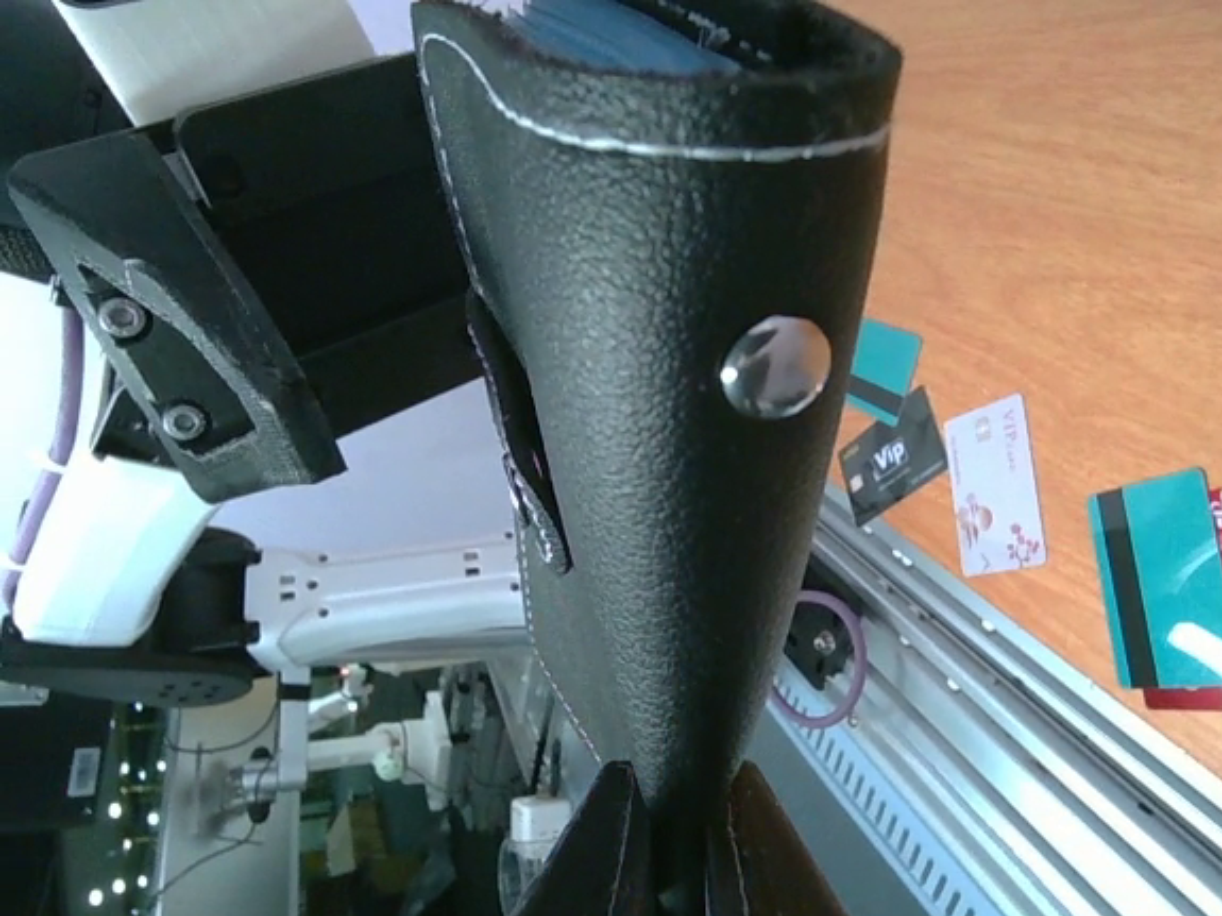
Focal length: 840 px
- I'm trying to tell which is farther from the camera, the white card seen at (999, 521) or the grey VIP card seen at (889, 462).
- I think the grey VIP card.
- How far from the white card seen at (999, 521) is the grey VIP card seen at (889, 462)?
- About 0.092 meters.
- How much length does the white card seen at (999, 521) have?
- Probably 0.084 meters.
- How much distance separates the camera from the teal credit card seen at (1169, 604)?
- Somewhere near 0.339 meters.
